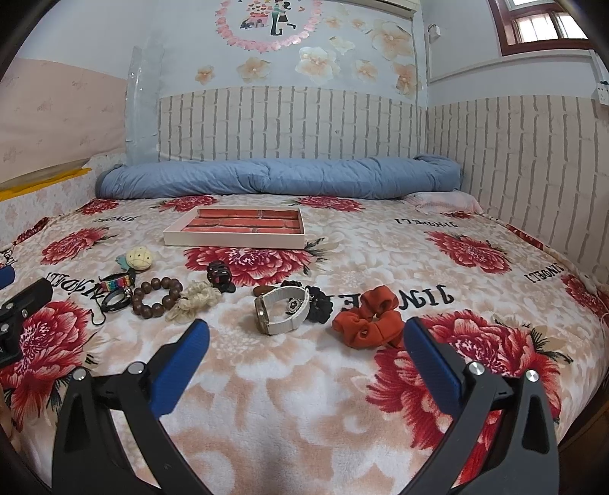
**Question:** Can you tell me whether the spot at pixel column 371, row 324 or the spot at pixel column 182, row 246 is closer to the camera?
**Answer:** spot at pixel column 371, row 324

**Question:** Can you tell me whether the spot at pixel column 166, row 71 or the spot at pixel column 411, row 391 is closer to the camera?
**Answer:** spot at pixel column 411, row 391

**Question:** Can you tell me whether the spot at pixel column 218, row 227 or the spot at pixel column 160, row 183 is closer to the camera?
**Answer:** spot at pixel column 218, row 227

**Question:** How far is the spot at pixel column 304, row 259 from me, looking through this camera, in mm?
**Answer:** 474

